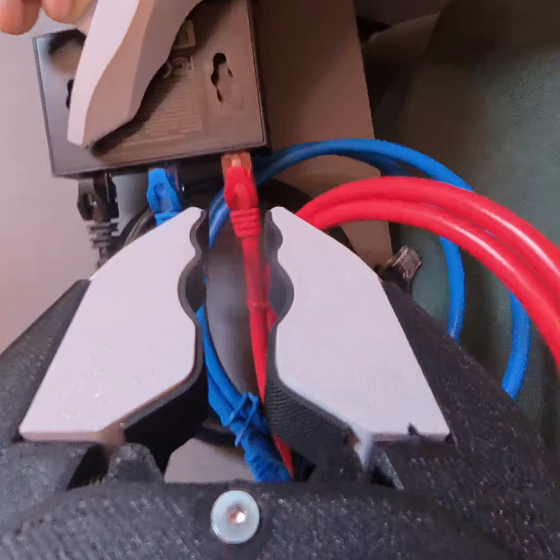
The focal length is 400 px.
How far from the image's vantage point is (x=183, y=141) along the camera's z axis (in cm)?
13.7

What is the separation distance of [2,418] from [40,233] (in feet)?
0.424

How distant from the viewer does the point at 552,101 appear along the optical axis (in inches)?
6.52

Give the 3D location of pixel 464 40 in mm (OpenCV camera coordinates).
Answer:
(88, -117, 196)

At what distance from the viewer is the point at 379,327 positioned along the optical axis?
0.087 meters

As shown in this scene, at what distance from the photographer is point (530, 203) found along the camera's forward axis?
0.174 meters

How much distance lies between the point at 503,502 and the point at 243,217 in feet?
0.324

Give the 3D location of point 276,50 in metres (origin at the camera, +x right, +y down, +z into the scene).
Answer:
(-0.003, -0.126, 0.208)

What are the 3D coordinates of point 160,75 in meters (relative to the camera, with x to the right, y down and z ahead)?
(-0.043, -0.074, 0.134)

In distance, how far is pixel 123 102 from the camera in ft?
0.409

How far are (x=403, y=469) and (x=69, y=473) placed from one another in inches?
1.90

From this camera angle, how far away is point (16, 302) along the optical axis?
16.3 cm

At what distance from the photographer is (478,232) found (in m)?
0.106

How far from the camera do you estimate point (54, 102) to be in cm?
13.5

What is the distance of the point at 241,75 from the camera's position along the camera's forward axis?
134mm
